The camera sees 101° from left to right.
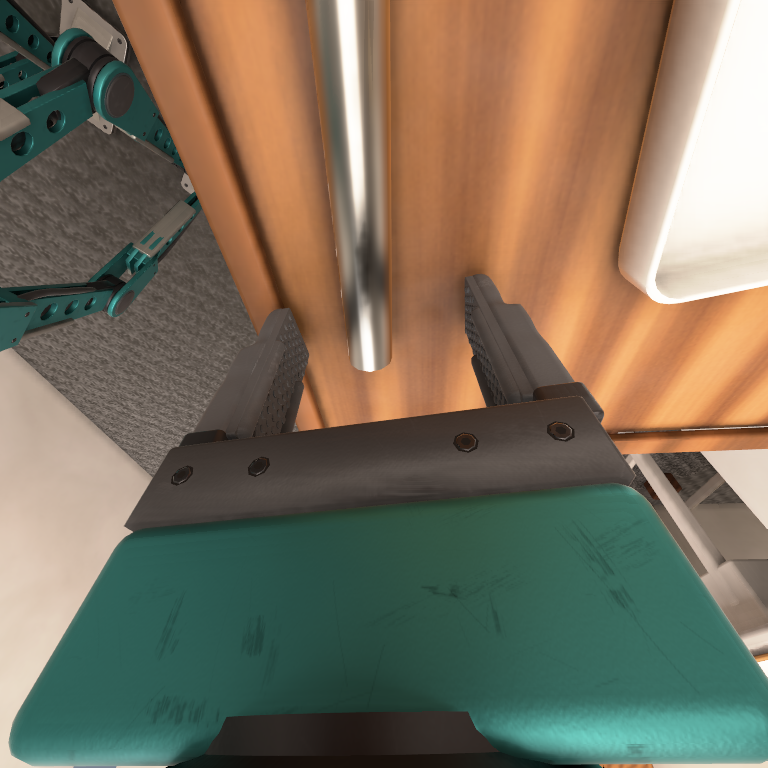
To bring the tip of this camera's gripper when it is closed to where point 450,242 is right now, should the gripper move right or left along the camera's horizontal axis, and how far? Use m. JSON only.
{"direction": "right", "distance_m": 0.030}

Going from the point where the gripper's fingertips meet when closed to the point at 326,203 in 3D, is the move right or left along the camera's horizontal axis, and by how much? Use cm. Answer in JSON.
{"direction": "left", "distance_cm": 2.1}

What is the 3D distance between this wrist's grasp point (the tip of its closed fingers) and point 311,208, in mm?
53

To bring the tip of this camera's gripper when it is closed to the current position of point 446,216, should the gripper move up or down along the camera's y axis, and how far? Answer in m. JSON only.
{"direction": "up", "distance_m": 0.036}

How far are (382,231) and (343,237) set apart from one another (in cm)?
1.4

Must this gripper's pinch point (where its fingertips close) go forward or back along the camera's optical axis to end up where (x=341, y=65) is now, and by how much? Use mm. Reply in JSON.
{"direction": "back", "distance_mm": 68}

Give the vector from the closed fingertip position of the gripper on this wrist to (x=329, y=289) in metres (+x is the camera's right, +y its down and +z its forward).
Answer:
(-0.024, -0.013, -0.003)

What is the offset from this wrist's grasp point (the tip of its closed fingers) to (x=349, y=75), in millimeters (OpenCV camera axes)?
(-7, -51, -67)

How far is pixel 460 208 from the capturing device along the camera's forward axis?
124 millimetres

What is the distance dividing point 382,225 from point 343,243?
15 millimetres

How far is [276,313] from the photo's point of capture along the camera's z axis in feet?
0.463

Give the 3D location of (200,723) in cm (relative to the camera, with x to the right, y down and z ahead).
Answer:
(-2.2, 4.1, 3.8)

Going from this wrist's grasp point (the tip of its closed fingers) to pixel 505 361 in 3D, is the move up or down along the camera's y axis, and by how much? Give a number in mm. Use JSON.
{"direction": "down", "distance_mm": 25}

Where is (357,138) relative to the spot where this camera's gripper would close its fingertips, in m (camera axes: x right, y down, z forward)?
(-0.006, -0.041, -0.058)

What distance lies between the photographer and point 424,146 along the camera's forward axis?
11.1 cm

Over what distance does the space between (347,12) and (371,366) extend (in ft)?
0.362

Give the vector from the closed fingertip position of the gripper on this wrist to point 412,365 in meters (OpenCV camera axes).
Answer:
(0.018, 0.021, 0.027)

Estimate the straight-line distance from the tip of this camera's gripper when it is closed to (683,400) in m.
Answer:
0.192

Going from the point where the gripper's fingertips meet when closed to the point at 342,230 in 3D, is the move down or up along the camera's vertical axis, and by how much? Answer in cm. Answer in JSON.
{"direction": "up", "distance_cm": 2.3}

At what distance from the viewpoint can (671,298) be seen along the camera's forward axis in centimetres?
11.9
